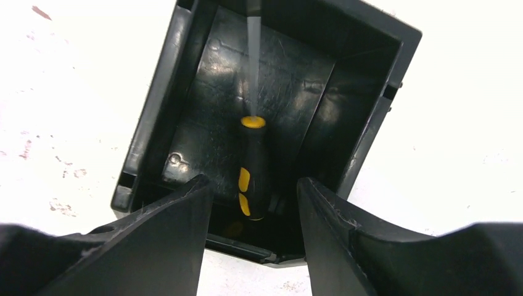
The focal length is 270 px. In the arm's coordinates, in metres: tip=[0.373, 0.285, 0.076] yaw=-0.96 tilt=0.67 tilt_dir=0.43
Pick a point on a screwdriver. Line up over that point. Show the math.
Screwdriver: pixel (253, 181)
Where the gripper would land: (246, 161)
Error right in the picture ≈ 0.004 m
Error up in the picture ≈ -0.014 m
Picture right, in the arm's axes = (cos(yaw), sin(yaw)) = (cos(-0.96), sin(-0.96)) = (0.574, -0.819)
Picture up, in the arm's axes = (-sin(yaw), cos(yaw)) = (0.819, 0.574)
Move = error right * picture right + error up * picture up = 0.004 * (0.574, -0.819) + (-0.014) * (0.819, 0.574) = (-0.009, -0.011) m
Goal = tip + move = (0.373, 0.285) + (-0.009, -0.011) = (0.364, 0.274) m
Distance to move = sqrt((-0.009)^2 + (-0.011)^2) = 0.014 m
Lined up already (within 0.02 m)? 0.014 < 0.02, so yes
